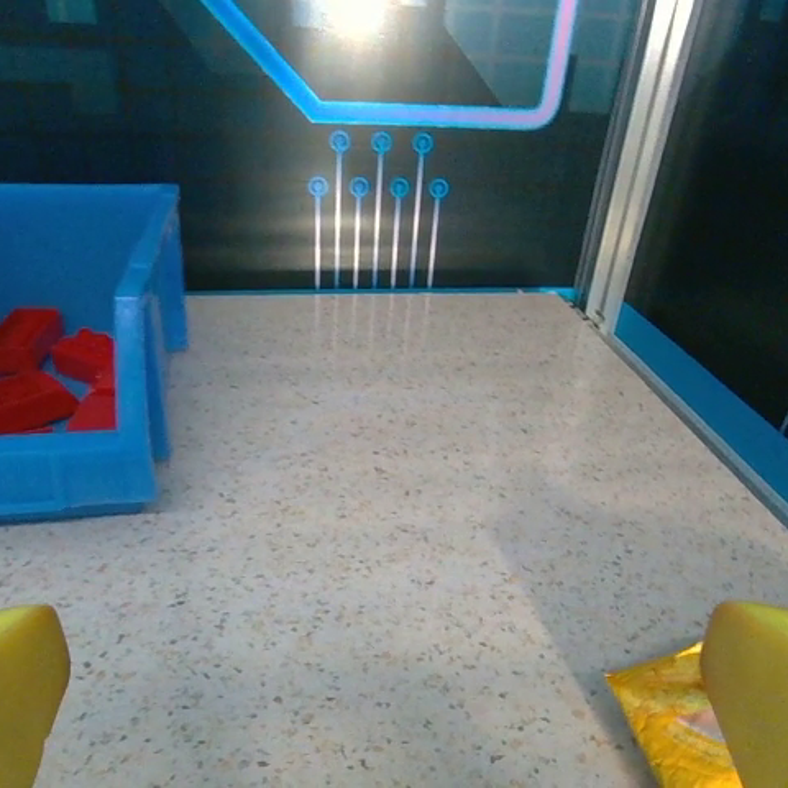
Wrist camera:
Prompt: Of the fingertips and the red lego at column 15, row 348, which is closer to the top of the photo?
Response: the red lego at column 15, row 348

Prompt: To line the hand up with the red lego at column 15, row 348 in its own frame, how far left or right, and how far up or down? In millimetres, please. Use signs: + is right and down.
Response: -234, 80

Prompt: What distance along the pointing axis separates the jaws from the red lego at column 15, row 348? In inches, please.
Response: 12.4

